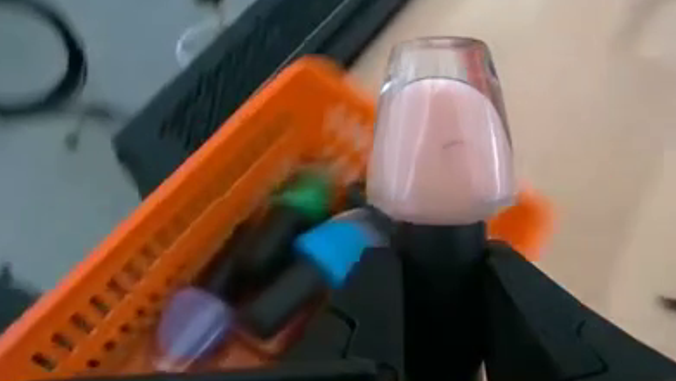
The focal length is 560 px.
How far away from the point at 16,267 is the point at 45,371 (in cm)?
90.8

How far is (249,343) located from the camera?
0.645 feet

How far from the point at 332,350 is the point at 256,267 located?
0.446 ft

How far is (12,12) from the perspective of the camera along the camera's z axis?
1.198 m

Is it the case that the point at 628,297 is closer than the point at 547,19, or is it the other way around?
the point at 628,297

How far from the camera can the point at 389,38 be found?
0.288 m

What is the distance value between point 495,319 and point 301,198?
136 mm

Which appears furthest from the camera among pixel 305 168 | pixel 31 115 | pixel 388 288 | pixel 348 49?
pixel 31 115

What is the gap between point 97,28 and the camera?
1215mm

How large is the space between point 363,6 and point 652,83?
0.161 metres

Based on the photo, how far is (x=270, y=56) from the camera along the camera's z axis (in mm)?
588

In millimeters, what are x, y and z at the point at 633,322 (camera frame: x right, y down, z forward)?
(123, 55, 224)

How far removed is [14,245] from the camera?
98.1 centimetres

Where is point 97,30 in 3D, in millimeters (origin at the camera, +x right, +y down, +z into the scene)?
(-503, -338, 1212)

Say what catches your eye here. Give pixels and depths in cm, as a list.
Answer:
- basketful [287,267]: 19.9 cm

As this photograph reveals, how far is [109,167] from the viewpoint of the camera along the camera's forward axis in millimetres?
1056

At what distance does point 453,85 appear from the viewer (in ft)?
0.305

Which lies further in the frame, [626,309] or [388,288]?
[626,309]
